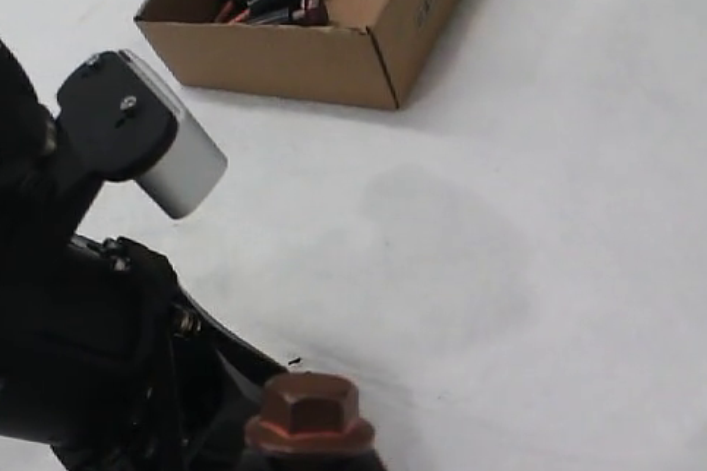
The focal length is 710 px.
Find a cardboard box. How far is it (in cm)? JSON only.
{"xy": [363, 62], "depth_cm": 31.6}
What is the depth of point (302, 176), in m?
0.340
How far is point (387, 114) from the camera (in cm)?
33.6
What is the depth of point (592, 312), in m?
0.259
